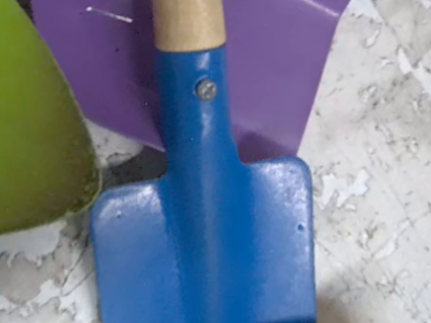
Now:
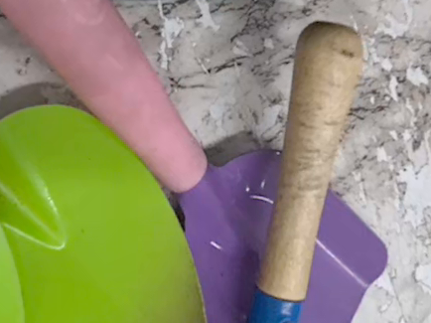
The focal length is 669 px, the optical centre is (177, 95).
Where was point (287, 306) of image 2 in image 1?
[203, 59]
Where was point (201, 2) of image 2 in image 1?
out of view
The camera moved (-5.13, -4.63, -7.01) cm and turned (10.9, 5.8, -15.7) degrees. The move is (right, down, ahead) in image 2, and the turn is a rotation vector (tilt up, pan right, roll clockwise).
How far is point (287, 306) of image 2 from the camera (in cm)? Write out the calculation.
Match in image 1: (203, 59)
Lens distortion: small, but non-square pixels can throw off triangulation
Depth by eye ~ 23.2 cm
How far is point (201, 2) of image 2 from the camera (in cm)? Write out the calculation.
Match in image 1: out of view, so can't triangulate
Depth by eye ~ 25.5 cm
